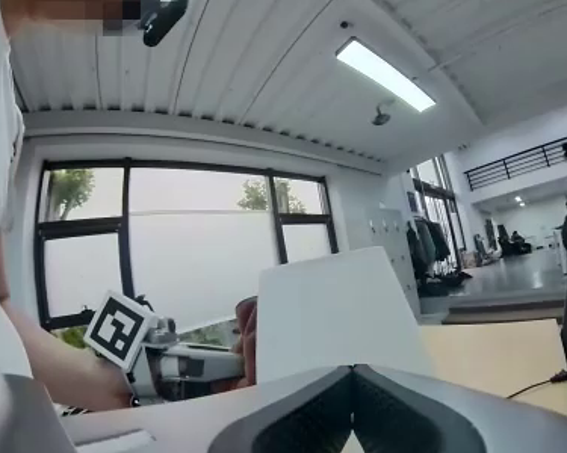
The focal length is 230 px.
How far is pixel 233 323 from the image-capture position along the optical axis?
8.149 feet

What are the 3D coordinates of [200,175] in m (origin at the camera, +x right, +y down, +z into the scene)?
(-0.993, -0.599, 2.799)

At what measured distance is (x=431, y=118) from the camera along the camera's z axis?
2.55 metres

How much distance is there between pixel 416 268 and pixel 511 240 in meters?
2.75

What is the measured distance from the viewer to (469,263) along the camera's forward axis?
3.72 m

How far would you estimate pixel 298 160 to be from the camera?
3109 mm

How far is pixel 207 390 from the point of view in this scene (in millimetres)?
233

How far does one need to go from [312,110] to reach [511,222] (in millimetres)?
4807

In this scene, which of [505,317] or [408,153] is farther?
[408,153]

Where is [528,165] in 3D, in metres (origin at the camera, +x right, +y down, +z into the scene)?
(4.515, -1.405, 2.756)

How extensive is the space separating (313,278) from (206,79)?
7.630 feet

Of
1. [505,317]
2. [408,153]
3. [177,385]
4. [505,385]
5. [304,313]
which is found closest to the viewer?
[304,313]

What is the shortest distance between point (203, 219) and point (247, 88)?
4.722 feet

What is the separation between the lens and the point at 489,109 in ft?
7.04

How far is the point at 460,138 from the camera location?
8.516 ft

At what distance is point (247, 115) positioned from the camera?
8.231ft

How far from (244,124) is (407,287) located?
2.98m

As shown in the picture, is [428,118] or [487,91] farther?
[428,118]

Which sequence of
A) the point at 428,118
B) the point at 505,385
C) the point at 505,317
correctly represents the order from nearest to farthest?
the point at 505,385
the point at 505,317
the point at 428,118

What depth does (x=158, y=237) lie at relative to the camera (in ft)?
7.90

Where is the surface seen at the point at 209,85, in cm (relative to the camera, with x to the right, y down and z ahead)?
(-72.5, -127.6, 202.2)

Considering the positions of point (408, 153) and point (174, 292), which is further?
point (408, 153)

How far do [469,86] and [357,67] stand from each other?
64.54 inches
